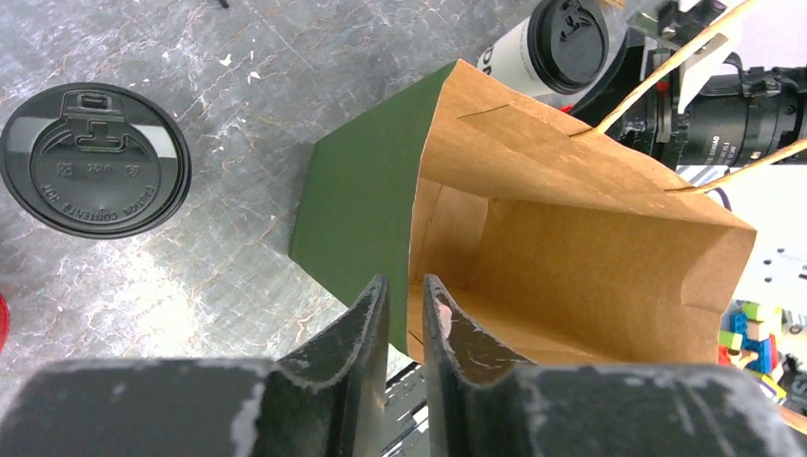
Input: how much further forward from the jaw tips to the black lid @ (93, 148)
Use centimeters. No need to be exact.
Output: 10 cm.
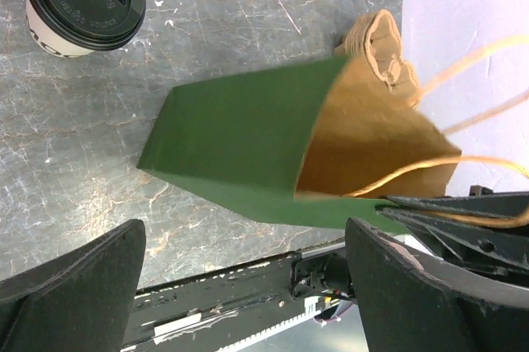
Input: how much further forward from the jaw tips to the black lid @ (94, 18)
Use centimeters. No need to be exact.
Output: 19 cm.
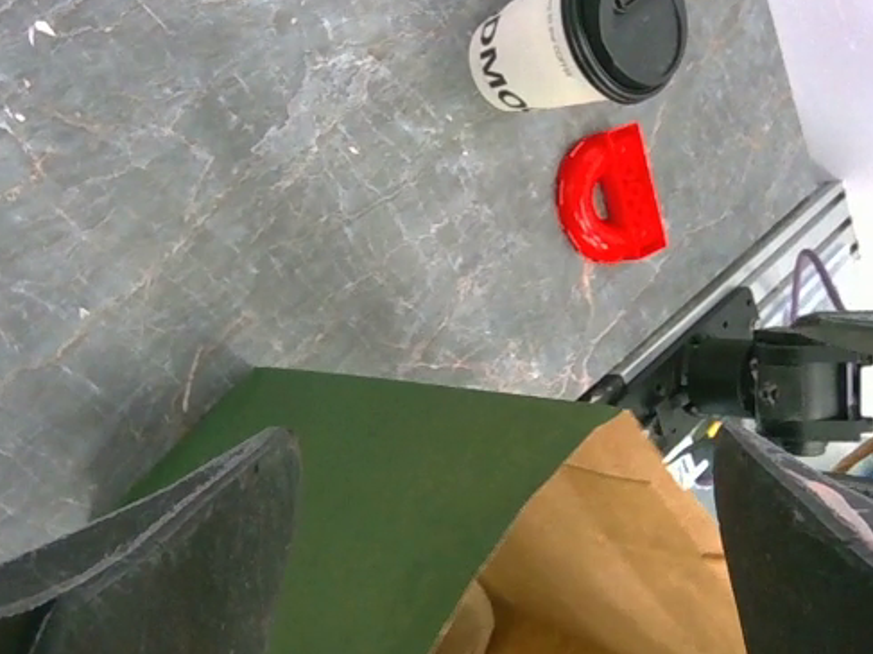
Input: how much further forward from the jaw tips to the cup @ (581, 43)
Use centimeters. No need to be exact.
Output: 30 cm.
